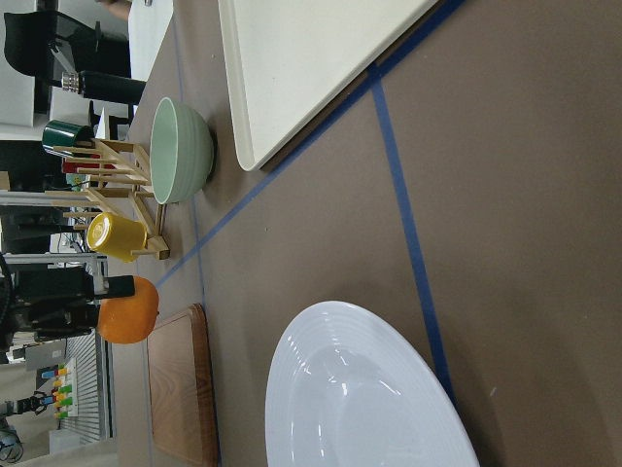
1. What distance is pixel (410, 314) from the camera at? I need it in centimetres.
28.5
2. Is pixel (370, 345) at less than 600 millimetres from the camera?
Yes.
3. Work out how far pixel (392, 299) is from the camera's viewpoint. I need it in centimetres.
30.0
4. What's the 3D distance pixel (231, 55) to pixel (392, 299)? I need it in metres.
0.349
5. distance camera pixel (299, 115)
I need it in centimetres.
39.1
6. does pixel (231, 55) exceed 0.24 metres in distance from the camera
Yes.
